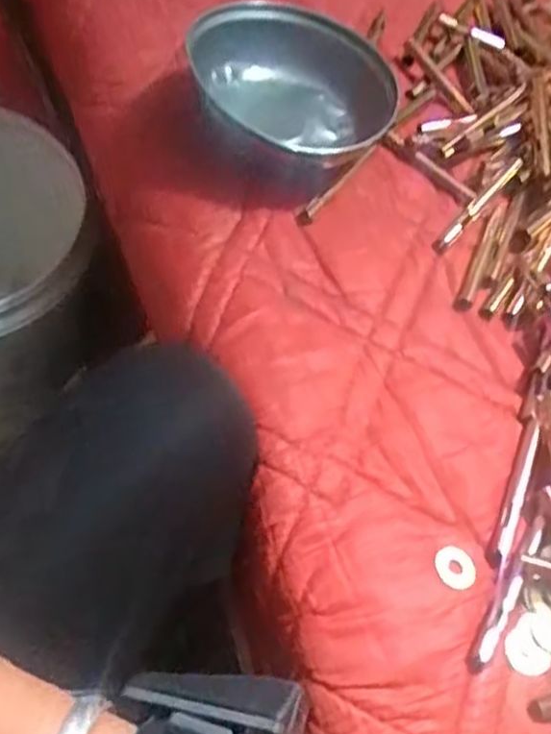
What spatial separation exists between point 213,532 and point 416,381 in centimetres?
15.4

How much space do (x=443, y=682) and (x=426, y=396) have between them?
0.156 m

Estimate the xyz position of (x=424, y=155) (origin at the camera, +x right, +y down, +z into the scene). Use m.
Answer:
(0.102, -0.145, 0.525)

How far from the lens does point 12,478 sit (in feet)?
1.110

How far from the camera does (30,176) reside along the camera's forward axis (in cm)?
84.7

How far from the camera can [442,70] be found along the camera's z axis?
596 mm

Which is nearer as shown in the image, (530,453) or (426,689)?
(426,689)

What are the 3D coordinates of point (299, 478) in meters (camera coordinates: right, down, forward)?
(0.013, 0.059, 0.398)

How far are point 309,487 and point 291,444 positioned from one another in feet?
0.081

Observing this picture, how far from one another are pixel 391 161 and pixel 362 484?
243 millimetres

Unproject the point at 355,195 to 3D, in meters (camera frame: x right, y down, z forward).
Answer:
(0.053, -0.114, 0.507)

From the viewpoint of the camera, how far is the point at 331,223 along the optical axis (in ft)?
1.603

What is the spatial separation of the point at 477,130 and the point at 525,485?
259mm

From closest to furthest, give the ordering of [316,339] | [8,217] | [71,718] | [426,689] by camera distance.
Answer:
[71,718], [426,689], [316,339], [8,217]

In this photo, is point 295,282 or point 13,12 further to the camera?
point 13,12

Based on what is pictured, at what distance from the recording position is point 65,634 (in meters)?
0.349

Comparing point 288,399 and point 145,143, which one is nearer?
point 288,399

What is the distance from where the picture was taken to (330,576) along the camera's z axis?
0.373 metres

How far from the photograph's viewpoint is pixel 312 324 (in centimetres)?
45.0

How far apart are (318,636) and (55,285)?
0.397m

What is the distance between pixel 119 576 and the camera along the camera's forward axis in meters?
0.352

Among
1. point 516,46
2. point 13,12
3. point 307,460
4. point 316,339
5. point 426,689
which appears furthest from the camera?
point 13,12

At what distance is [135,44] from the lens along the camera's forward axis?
1.778 ft
